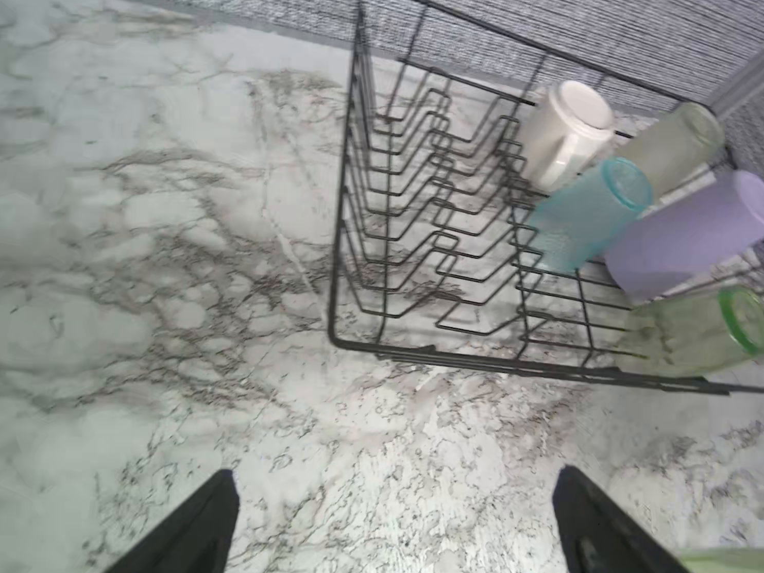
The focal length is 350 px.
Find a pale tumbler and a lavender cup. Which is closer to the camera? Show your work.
Pale tumbler: pixel (671, 151), depth ≈ 37.2 cm
Lavender cup: pixel (692, 236), depth ≈ 33.5 cm
Comparison: 33.5 < 37.2
Closer to the camera: lavender cup
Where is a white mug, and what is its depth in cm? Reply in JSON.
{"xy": [564, 134], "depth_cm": 35.7}
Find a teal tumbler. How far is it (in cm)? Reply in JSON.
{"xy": [585, 215], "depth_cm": 32.5}
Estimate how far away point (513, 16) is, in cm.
49.6
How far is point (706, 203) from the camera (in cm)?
32.5
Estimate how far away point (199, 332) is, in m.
0.276
